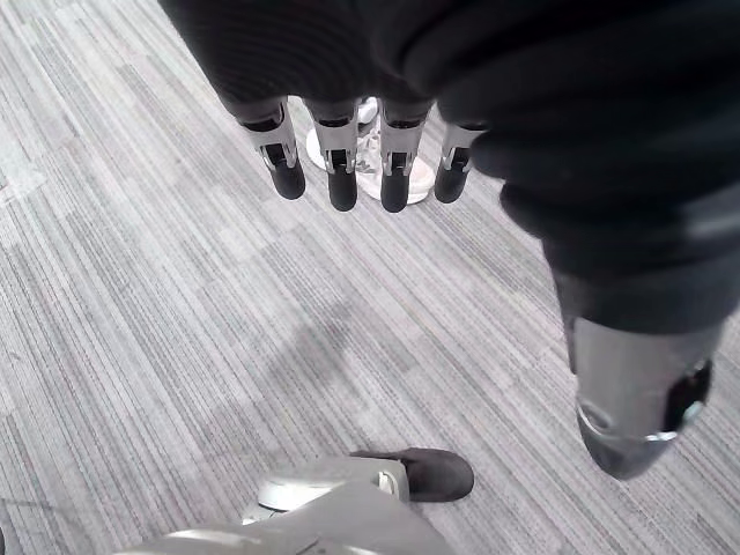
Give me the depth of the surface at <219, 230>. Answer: Measured from the camera, the surface at <219, 230> is 64.5 cm away.
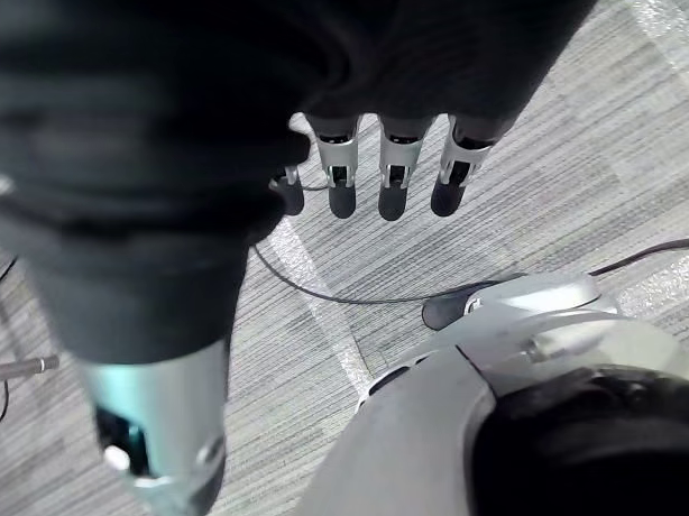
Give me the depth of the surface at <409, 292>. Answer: Measured from the camera, the surface at <409, 292> is 58.1 cm away.
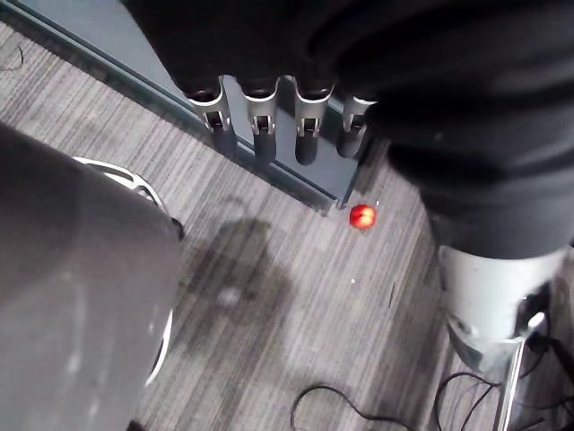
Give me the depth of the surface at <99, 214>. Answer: Measured from the camera, the surface at <99, 214> is 12.3 cm away.
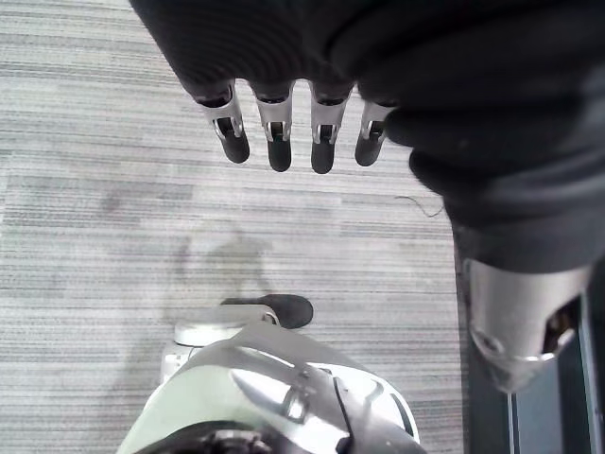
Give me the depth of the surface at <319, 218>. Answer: Measured from the camera, the surface at <319, 218> is 59.6 cm away.
